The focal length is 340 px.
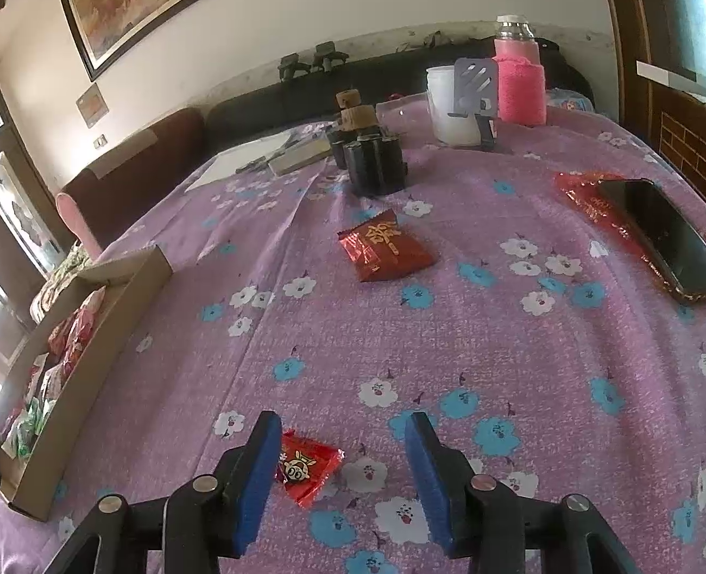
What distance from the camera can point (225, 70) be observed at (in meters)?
1.502

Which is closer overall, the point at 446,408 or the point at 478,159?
the point at 446,408

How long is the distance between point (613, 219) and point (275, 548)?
0.329 m

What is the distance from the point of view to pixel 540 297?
0.188 metres

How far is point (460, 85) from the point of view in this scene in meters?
0.335

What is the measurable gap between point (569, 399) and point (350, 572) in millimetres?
130

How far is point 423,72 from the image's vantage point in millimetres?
1206

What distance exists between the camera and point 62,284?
5.353 feet

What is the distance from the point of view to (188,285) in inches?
11.94

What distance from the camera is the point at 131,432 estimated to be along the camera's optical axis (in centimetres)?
18.2

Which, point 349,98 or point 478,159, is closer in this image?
point 478,159

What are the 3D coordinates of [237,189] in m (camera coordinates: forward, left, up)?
(0.490, 0.179, 0.156)

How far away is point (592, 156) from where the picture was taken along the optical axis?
0.306m

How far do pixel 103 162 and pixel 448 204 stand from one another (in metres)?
1.538

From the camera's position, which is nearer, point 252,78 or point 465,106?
point 465,106

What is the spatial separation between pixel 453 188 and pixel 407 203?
0.048 m

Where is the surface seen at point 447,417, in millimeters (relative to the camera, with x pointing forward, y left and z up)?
(148, -46, -61)

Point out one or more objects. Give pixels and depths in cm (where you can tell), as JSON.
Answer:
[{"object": "pink bottle", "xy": [519, 81], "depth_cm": 37.8}, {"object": "white cup", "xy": [449, 106], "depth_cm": 35.8}, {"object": "phone", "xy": [669, 239]}, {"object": "small red candy", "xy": [310, 467], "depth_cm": 13.1}, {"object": "larger red packet", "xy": [386, 250], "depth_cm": 23.4}]
